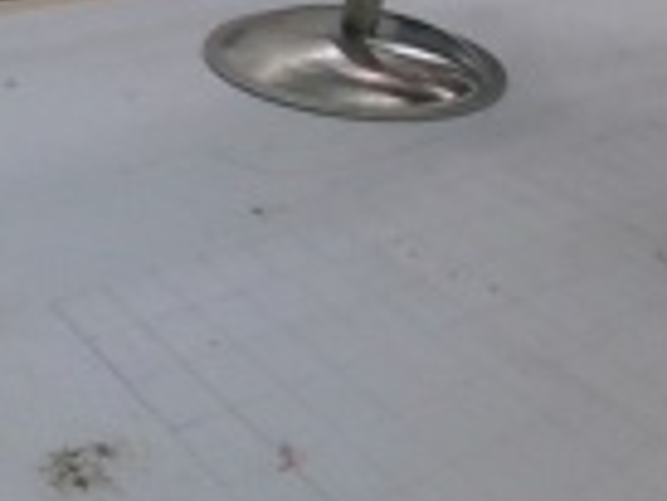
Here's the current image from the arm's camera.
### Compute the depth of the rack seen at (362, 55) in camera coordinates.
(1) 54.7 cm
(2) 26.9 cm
1

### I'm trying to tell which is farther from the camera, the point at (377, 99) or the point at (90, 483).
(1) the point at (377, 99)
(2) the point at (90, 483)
1

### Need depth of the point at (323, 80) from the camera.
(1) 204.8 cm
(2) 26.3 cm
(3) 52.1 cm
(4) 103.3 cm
3

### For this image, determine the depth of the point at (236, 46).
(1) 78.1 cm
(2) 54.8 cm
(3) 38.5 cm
2

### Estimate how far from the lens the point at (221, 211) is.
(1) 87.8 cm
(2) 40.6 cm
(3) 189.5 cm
2

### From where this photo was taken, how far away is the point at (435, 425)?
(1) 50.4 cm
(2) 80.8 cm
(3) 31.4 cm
3

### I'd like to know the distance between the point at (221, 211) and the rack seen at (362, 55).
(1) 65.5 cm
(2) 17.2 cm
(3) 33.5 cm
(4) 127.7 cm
2

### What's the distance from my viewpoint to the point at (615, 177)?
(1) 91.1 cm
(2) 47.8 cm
2

